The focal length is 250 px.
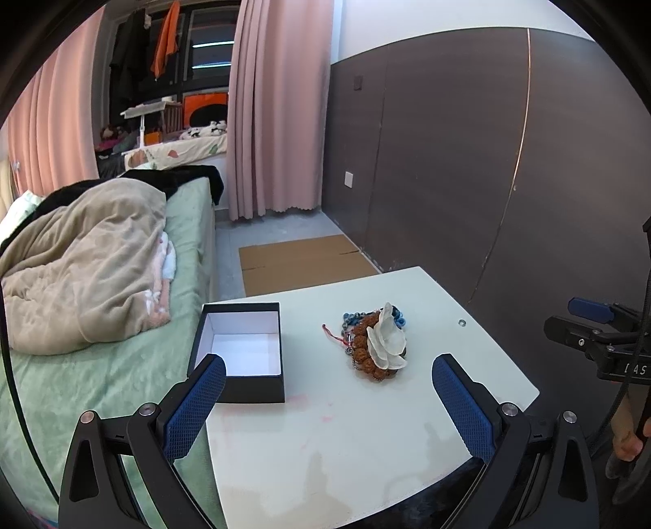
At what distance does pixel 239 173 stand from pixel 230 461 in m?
1.597

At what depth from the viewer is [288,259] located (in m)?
1.341

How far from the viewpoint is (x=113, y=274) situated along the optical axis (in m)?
0.340

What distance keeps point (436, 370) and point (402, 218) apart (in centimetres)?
104.4

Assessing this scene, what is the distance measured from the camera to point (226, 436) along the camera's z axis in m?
0.220

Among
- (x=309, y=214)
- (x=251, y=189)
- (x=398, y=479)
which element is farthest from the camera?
(x=309, y=214)

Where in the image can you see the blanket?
(81, 265)

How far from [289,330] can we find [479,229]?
0.677 metres

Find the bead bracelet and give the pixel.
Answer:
(362, 350)

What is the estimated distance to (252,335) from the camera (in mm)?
343

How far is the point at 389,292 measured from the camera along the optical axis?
0.446 metres

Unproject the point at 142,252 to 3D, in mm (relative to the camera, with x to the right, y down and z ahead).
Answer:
(-402, -66, 433)

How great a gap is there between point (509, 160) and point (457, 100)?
29.1 cm

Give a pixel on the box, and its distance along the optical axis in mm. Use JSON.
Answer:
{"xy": [244, 358], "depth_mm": 309}

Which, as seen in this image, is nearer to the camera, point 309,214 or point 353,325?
point 353,325

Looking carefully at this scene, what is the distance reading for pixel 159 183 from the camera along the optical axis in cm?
88.2

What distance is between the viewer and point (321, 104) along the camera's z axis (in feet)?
4.470

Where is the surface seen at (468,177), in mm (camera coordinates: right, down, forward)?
(462, -345, 673)

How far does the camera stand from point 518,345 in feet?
1.928

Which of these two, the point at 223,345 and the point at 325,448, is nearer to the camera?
the point at 325,448

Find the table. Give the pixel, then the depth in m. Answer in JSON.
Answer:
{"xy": [366, 440], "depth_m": 0.233}
